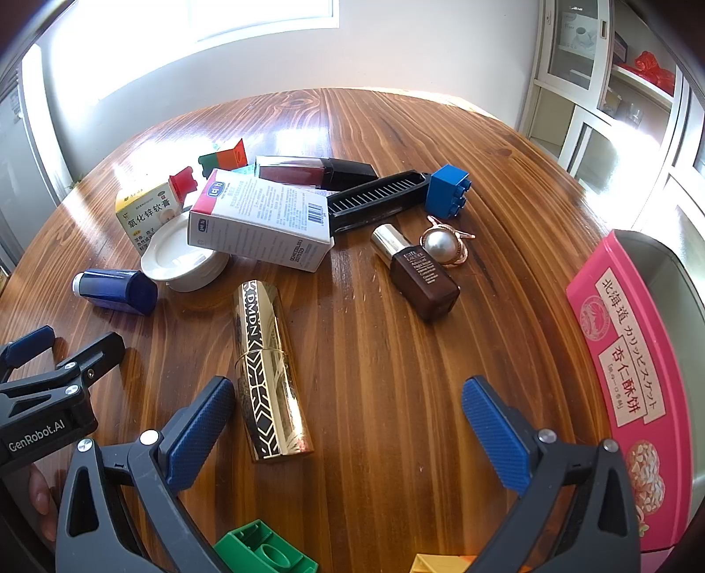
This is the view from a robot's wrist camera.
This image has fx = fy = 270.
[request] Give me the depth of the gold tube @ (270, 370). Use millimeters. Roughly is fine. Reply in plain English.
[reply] 98 mm from the camera.
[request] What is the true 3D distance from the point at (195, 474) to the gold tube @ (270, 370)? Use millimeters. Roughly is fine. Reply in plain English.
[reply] Roughly 50 mm.
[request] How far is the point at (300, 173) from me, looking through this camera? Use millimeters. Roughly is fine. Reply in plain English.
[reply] Looks like 171 mm.
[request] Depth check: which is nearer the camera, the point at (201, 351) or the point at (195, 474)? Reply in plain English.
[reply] The point at (195, 474) is in front.
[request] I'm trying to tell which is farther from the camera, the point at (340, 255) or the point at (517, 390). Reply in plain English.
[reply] The point at (340, 255) is the farther one.
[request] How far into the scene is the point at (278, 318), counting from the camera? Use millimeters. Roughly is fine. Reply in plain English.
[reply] The depth is 119 mm.
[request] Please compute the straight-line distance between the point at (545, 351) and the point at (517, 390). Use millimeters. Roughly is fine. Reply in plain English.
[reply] 34 mm
